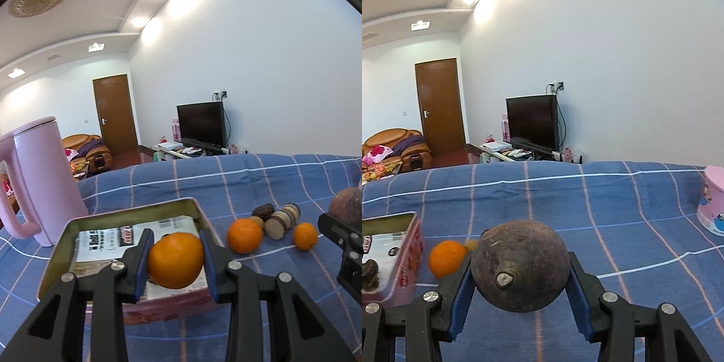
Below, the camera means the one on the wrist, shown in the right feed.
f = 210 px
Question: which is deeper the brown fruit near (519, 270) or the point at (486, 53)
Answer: The point at (486, 53).

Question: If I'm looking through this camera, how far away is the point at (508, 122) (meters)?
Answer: ~2.091 m.

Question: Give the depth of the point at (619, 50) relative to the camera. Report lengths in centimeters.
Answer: ~103.6 cm.

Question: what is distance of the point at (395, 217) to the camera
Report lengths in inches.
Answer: ~9.2 in.

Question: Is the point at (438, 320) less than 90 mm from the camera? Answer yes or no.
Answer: Yes.

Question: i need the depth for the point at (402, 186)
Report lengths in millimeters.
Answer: ~322 mm.

